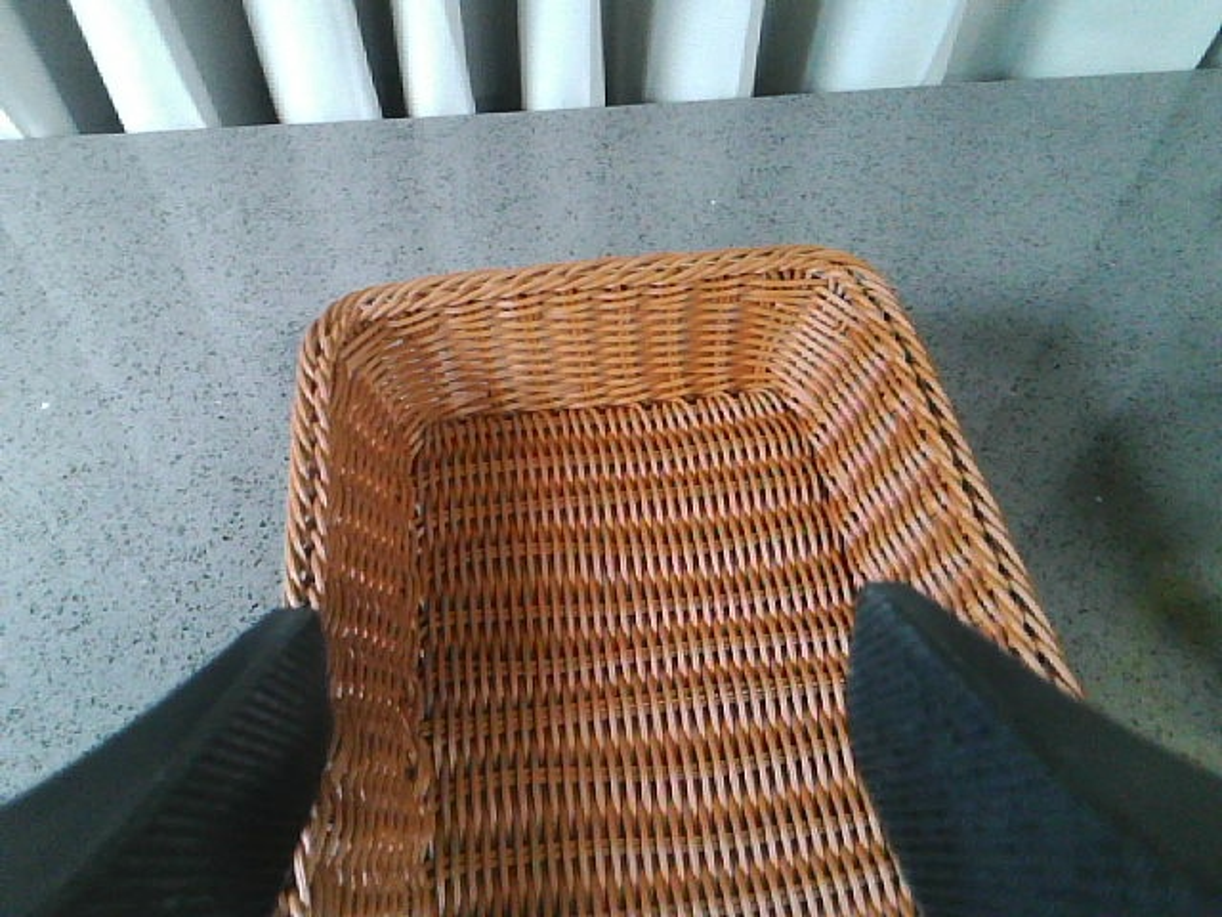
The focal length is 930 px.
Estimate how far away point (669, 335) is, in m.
0.411
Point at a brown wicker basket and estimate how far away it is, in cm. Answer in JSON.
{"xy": [600, 495], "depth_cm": 39.5}
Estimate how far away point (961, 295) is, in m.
0.491
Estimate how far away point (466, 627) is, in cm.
36.1
